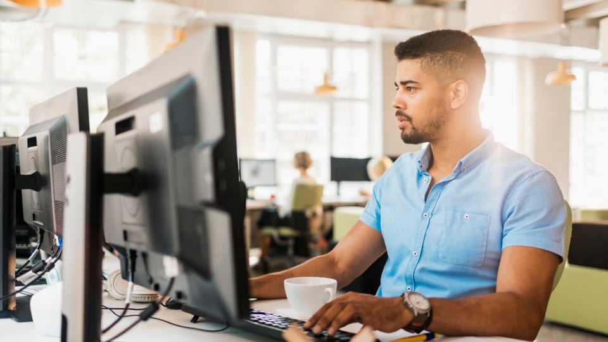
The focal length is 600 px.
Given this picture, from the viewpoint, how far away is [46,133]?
1373mm

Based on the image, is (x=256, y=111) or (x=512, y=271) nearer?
(x=512, y=271)

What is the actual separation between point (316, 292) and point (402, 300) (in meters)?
0.17

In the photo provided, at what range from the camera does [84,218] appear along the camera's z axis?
33.4 inches

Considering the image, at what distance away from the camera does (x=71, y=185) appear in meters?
0.89

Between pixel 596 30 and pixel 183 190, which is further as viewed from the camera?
pixel 596 30

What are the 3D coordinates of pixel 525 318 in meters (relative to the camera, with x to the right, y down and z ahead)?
(0.43, 0.29, 1.17)

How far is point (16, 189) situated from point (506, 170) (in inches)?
45.5

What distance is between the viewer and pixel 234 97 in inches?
27.7

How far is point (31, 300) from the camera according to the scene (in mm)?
1156

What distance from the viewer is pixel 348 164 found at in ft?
23.7

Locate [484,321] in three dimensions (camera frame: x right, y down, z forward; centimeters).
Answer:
(33, 28, 111)

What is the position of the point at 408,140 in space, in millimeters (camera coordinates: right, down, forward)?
(278, -82, 1592)

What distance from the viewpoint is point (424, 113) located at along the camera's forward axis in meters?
1.56

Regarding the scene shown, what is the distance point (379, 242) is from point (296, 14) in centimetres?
588

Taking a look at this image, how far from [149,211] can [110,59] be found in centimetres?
695

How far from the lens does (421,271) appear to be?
1.48 metres

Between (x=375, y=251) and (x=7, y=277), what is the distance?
0.94 m

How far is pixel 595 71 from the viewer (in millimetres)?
10148

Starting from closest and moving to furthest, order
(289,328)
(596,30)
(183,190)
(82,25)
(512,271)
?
(183,190) < (289,328) < (512,271) < (82,25) < (596,30)

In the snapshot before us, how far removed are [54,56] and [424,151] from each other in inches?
257

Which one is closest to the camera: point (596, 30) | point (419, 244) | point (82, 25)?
point (419, 244)

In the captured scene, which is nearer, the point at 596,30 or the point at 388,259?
the point at 388,259
